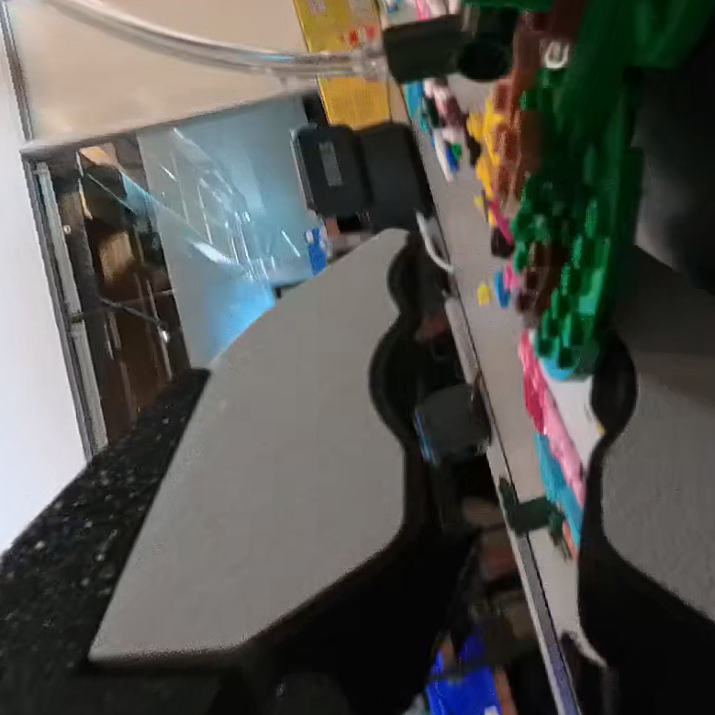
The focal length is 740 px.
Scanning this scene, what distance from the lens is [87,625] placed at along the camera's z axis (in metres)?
0.072

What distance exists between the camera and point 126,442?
0.091 meters

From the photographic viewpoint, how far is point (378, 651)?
0.254ft

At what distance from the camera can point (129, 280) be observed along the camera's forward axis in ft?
13.993

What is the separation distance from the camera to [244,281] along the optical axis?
165.22 inches

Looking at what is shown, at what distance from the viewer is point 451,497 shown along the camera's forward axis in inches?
70.55

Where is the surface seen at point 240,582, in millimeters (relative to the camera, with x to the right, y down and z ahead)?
(-10, 20, 73)

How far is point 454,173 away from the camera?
368mm

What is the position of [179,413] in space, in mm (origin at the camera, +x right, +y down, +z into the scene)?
(-19, 6, 93)

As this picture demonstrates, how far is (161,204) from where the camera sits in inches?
167.69

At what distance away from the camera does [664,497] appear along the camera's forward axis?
73mm
